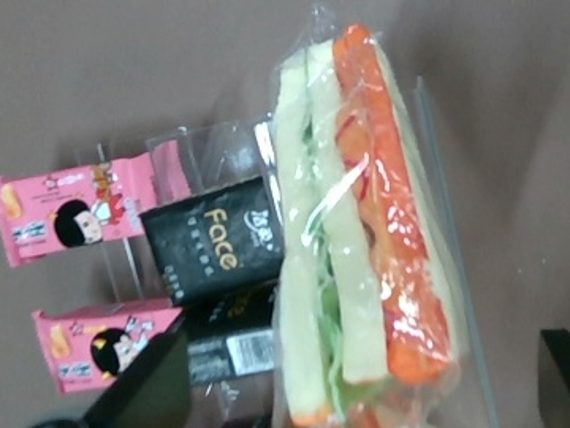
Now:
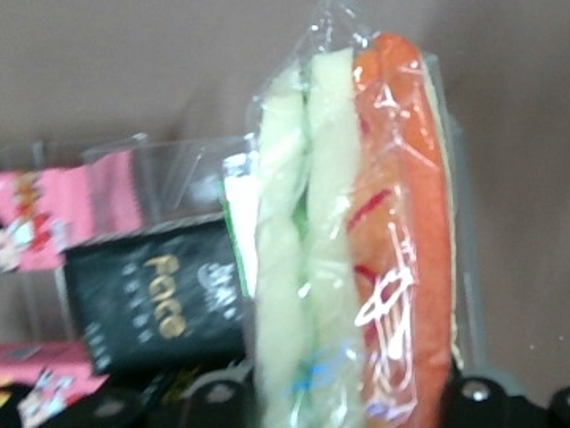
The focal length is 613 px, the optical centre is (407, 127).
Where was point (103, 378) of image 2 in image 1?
[177, 311]
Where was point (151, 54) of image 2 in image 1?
[184, 62]
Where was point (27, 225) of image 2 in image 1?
[105, 205]
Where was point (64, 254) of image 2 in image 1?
[140, 218]
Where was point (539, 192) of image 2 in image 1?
[511, 141]
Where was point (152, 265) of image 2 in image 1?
[209, 216]
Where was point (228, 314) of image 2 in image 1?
[269, 247]
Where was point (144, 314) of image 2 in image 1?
[207, 254]
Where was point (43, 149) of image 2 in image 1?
[104, 149]
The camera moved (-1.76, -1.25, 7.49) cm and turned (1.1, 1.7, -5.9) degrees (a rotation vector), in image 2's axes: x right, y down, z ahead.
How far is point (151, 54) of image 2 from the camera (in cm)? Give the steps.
In image 1: (184, 62)
Lens distortion: small
Corrected for the turn = (184, 62) rotated by (-1.1, -1.7, 5.9) degrees = (171, 49)
Disparity in x = 171 - 151 = 20 px
Pixels from centre = 171 - 407 = -236 px
Depth = (focal length × move right - pixels from centre × move ahead) / disparity = (613 × (-1.76) - (-236) × 7.49) / 20 = (-1078.88 - (-1767.64)) / 20 = 688.76 / 20 = 34.4 cm
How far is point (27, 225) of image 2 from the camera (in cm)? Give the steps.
In image 1: (105, 205)
Lens distortion: small
Corrected for the turn = (105, 205) rotated by (-1.1, -1.7, 5.9) degrees = (74, 185)
Disparity in x = 74 - 27 = 47 px
Pixels from centre = 74 - 407 = -333 px
Depth = (focal length × move right - pixels from centre × move ahead) / disparity = (613 × (-1.76) - (-333) × 7.49) / 47 = (-1078.88 - (-2494.17)) / 47 = 1415.29 / 47 = 30.1 cm
